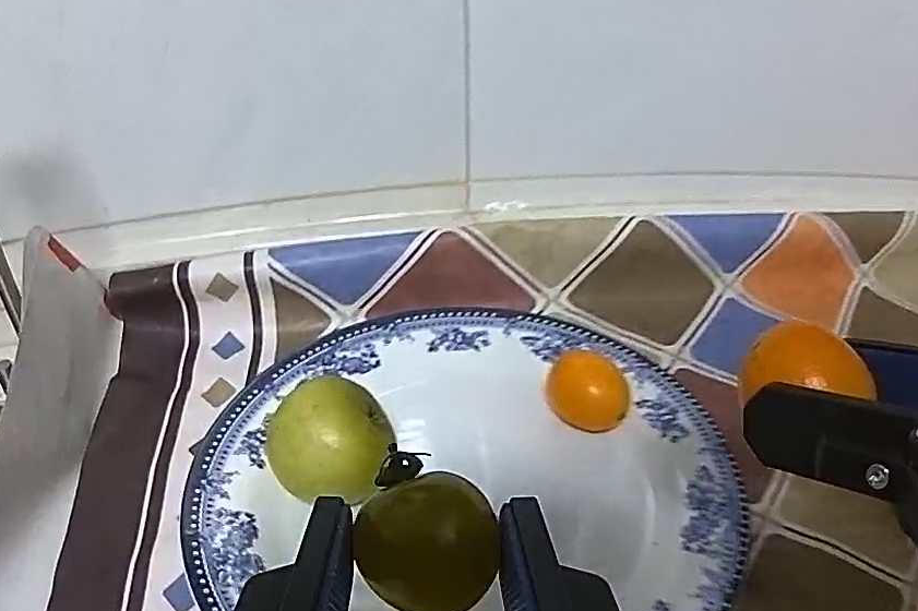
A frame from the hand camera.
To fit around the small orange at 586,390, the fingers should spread thirty-eight millimetres.
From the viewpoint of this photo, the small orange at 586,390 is two hundred seventy-two millimetres away.
